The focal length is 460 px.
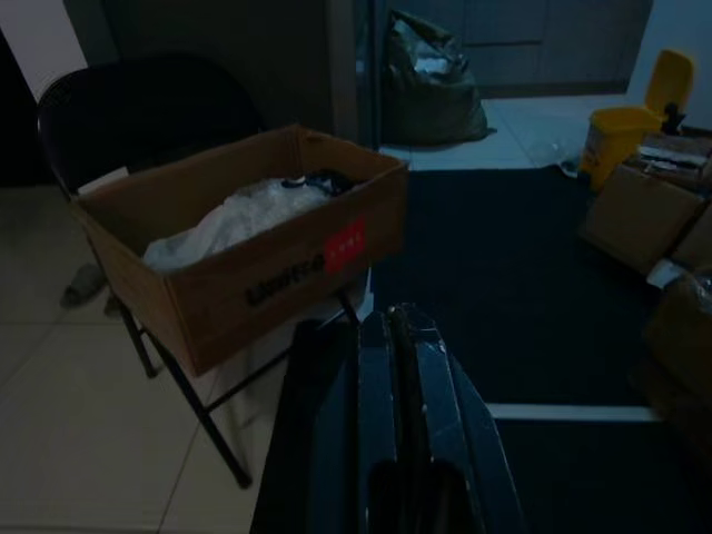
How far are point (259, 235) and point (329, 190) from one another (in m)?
0.23

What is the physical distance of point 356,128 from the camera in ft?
3.44

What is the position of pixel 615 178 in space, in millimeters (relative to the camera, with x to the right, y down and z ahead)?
(715, -247, 1282)

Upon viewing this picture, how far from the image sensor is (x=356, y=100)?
1.02m

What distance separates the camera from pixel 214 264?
0.56 meters

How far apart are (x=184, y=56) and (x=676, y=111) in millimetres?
1286

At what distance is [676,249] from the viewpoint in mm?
1157

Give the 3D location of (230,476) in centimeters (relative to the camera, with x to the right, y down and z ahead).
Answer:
(-26.1, 42.3, 91.8)

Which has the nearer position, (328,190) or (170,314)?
(170,314)

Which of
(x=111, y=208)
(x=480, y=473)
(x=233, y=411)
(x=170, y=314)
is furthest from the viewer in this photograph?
(x=233, y=411)

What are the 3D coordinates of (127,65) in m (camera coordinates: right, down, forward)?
(-0.438, -0.378, 0.855)

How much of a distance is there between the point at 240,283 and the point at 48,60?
2.271 feet

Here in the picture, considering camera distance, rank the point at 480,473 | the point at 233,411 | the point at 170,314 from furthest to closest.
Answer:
the point at 233,411, the point at 170,314, the point at 480,473

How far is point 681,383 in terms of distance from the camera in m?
0.85

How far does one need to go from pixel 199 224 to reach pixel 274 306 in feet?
0.76

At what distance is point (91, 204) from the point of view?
0.71m

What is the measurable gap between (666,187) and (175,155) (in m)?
1.18

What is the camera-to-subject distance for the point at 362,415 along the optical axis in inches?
2.74

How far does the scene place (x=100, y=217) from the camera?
733mm

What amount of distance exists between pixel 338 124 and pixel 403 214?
34.1 centimetres

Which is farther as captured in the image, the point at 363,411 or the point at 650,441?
the point at 650,441

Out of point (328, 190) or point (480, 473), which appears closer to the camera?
point (480, 473)

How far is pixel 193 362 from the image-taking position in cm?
60.5
